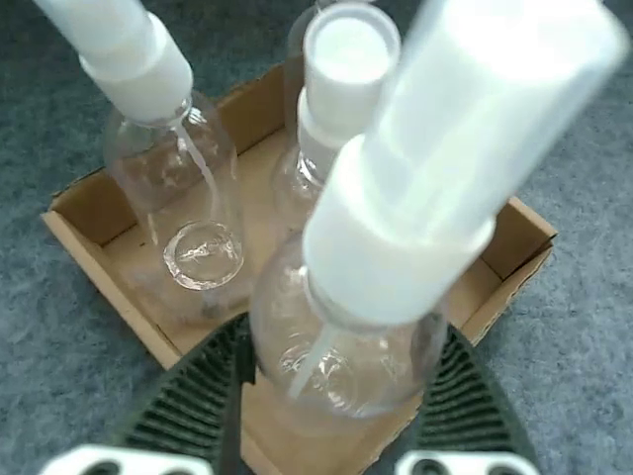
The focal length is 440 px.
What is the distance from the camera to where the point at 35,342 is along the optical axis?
0.632ft

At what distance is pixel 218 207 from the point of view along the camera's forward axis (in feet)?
0.523

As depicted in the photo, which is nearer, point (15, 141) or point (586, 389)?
point (586, 389)

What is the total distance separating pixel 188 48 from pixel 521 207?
220mm

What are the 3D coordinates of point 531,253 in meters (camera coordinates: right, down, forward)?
(0.090, 0.007, 0.199)

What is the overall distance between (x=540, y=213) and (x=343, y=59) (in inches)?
8.03

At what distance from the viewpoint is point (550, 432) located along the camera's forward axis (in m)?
0.194

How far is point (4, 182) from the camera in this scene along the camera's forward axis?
22.7 centimetres

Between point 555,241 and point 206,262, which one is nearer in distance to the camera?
point 206,262

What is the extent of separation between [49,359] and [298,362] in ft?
0.486

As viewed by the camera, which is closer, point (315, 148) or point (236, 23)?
point (315, 148)

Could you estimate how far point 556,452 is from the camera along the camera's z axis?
19.1cm

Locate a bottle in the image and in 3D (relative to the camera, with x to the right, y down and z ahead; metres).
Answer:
(336, 370), at (0.002, 0.028, 0.093)

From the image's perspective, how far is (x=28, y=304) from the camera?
0.200 metres

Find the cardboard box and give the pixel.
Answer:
[116,190]

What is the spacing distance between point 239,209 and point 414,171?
0.134 metres

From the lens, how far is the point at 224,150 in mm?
144

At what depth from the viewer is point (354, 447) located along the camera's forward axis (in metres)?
0.182

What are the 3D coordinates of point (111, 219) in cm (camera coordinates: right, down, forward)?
(-9.9, -0.9, 20.5)
